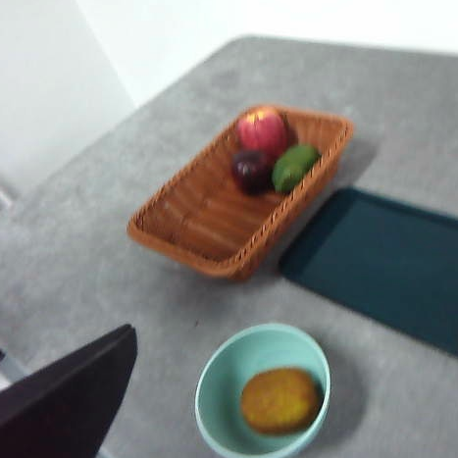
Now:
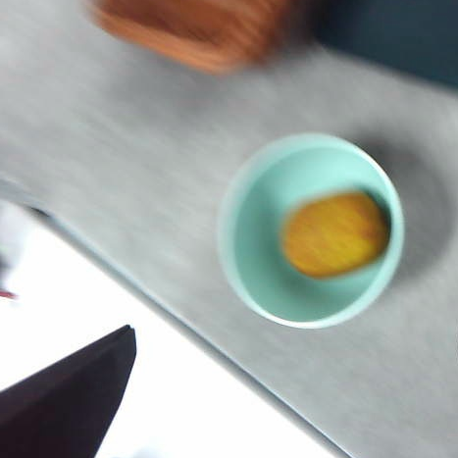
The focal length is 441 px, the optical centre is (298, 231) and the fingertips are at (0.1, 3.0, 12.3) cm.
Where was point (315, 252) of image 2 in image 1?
[264, 405]
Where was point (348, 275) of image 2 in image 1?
[284, 434]
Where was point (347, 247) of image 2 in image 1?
[290, 404]
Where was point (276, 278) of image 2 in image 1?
[226, 431]
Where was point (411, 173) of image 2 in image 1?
[338, 367]
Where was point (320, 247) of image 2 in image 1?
[269, 402]
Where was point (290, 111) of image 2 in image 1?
[257, 314]
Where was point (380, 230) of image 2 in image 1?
[314, 398]
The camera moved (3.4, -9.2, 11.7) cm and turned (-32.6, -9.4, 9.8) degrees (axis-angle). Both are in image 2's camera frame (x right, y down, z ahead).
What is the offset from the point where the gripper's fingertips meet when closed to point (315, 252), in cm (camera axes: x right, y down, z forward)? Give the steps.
Match in image 1: (264, 405)
Lens distortion: small
Without the rotation = (264, 405) rotated by (32.6, 9.4, -9.8) degrees = (345, 142)
Disparity in y = 142 - 252 = -110 px
Pixels from centre = 142 - 231 = -89 px
Depth = (focal length * move down - pixels from centre * move ahead) / disparity = (441 * (-9.2) - (-89) * 11.7) / (-110) = (-4057.2 - (-1041.3)) / (-110) = -3015.9 / (-110) = 27.4 cm
Right of the camera = (x - centre x) * depth / focal length = (315 - 298) * 27.4 / 441 = 1.1 cm
Down from the camera = (y - centre y) * depth / focal length = (252 - 231) * 27.4 / 441 = 1.3 cm
Offset = (right, down, depth) - fingertips = (1.1, 1.3, 27.4) - (0.1, 3.0, 12.3) = (1.0, -1.7, 15.1) cm
Is that point where the fingertips would close? no
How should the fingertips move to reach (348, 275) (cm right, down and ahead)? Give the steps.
Match in image 1: (284, 434)
Lens distortion: small
Without the rotation = (284, 434) rotated by (32.6, 9.4, -9.8) degrees = (368, 165)
Disparity in y = 165 - 275 = -110 px
Pixels from centre = 165 - 231 = -66 px
Depth = (focal length * move down - pixels from centre * move ahead) / disparity = (441 * (-9.2) - (-66) * 11.7) / (-110) = (-4057.2 - (-772.2)) / (-110) = -3285 / (-110) = 29.9 cm
Right of the camera = (x - centre x) * depth / focal length = (348 - 298) * 29.9 / 441 = 3.4 cm
Down from the camera = (y - centre y) * depth / focal length = (275 - 231) * 29.9 / 441 = 3.0 cm
Offset = (right, down, depth) - fingertips = (3.4, 3.0, 29.9) - (0.1, 3.0, 12.3) = (3.3, 0.0, 17.6) cm
Is that point where the fingertips would close? no
